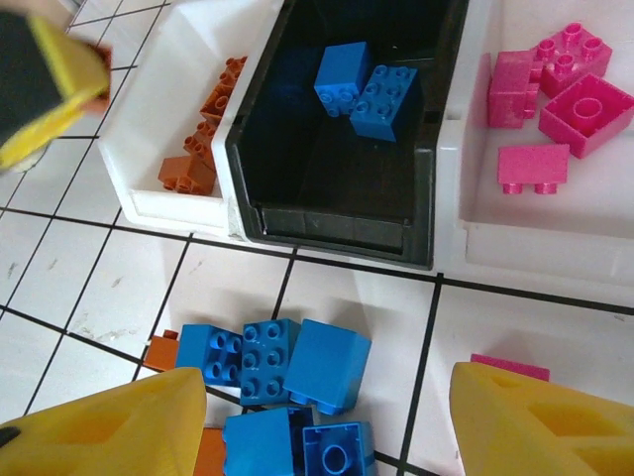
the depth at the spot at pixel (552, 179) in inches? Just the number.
7.5

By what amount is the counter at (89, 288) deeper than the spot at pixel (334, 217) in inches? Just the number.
4.9

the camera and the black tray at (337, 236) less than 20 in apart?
Yes

